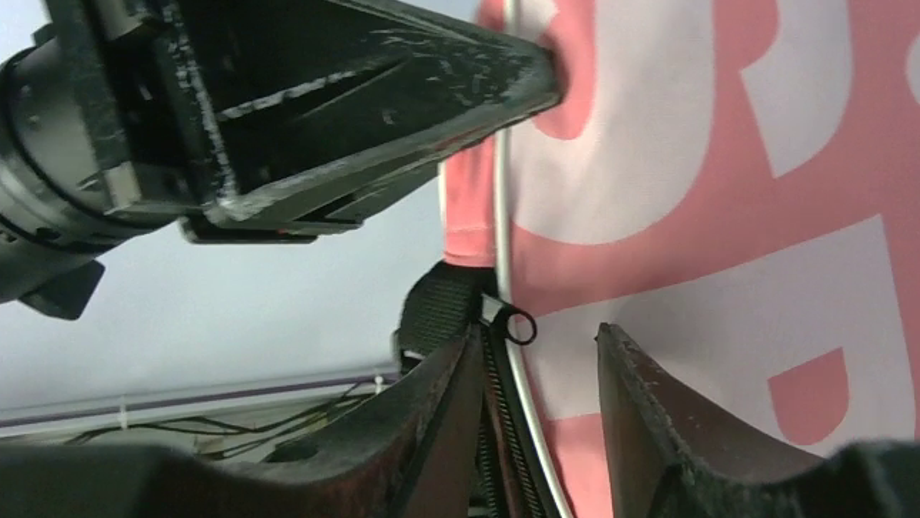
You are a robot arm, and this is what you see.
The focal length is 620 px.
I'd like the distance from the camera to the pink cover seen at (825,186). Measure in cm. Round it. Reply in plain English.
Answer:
Roughly 18 cm.
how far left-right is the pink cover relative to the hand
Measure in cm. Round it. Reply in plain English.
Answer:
It's 8 cm to the right.
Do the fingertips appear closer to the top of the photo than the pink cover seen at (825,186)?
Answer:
No.
